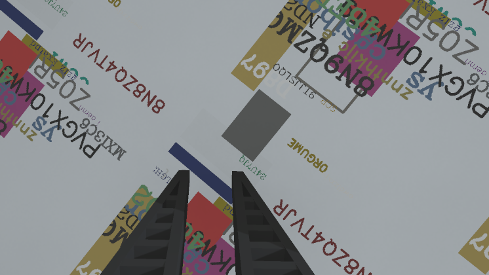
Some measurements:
Relative to where the gripper currently aims, the sheet of paper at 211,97 lies 0.0cm to the right and 1.9cm up.
Distance from the fingertips to the point at 351,86: 5.1cm.
For alignment with the point at 316,80, the direction of travel is right.
To face the point at 465,37 head-on, the hand should translate 7.5cm to the right and 3.9cm up.
Along the tool axis, the sheet of paper sits beyond the tool tip by 1.8cm.
